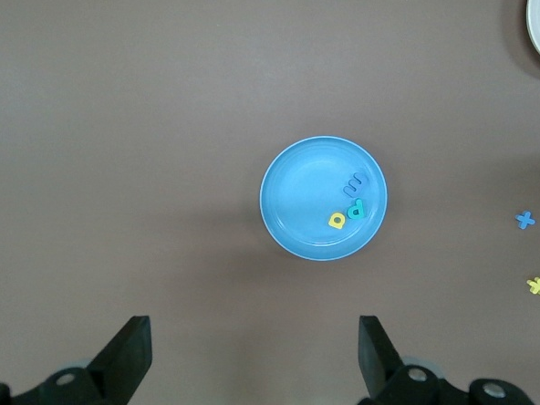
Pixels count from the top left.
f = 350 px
Approach-axis distance from fingertips to the blue plate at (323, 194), please. (in meters) Just the number.
Answer:
0.404
Before grasping, in my camera's picture, do I need to go up or down to point straight at the blue plate?
Answer:
up
Am I to the right of the blue plate, meaning I should slide left? Yes or no?
Answer:
No
